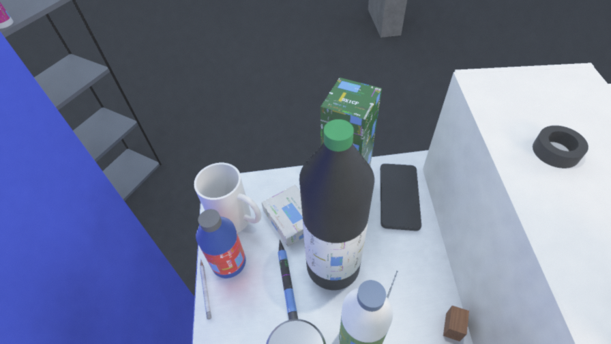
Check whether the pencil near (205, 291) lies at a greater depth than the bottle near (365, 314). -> yes
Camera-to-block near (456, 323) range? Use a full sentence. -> From where the picture was taken, the block near (456, 323) is about 52.3 cm away.
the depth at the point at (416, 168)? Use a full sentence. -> The range from the camera to the point at (416, 168) is 73.2 cm.
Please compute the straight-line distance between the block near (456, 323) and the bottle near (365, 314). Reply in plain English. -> Straight-line distance, the block near (456, 323) to the bottle near (365, 314): 18.9 cm.
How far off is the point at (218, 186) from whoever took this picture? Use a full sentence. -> The camera sees the point at (218, 186) at a depth of 66.6 cm.
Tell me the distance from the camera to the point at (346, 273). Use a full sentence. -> The camera is separated from the point at (346, 273) by 55.1 cm.
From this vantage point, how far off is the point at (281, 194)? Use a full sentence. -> Along the camera's viewing axis, the point at (281, 194) is 67.8 cm out.
